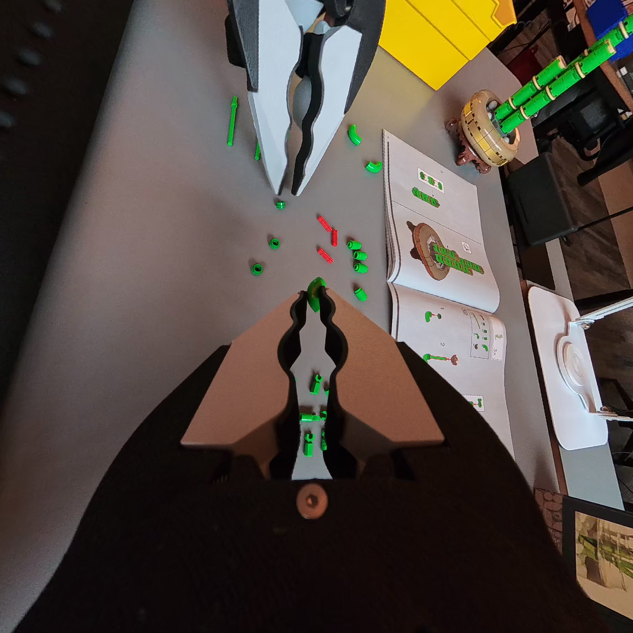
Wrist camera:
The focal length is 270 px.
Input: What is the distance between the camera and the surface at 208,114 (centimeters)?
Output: Approximately 20.8 centimetres.
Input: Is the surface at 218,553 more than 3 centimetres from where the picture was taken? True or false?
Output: True.
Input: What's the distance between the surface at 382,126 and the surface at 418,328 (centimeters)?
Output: I'd say 24.5 centimetres.
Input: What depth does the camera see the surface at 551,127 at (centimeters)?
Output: Roughly 179.1 centimetres.
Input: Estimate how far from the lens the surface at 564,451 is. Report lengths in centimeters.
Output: About 34.5 centimetres from the camera.
